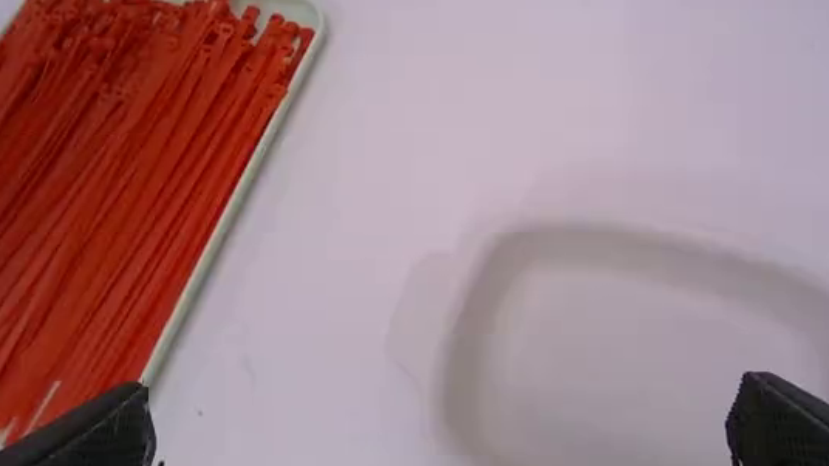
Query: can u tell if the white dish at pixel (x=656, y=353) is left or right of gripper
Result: right
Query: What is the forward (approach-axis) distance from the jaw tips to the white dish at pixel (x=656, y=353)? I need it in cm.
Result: It's 16.6 cm.
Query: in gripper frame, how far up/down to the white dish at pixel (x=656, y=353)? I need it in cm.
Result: Move the gripper 13.2 cm down.
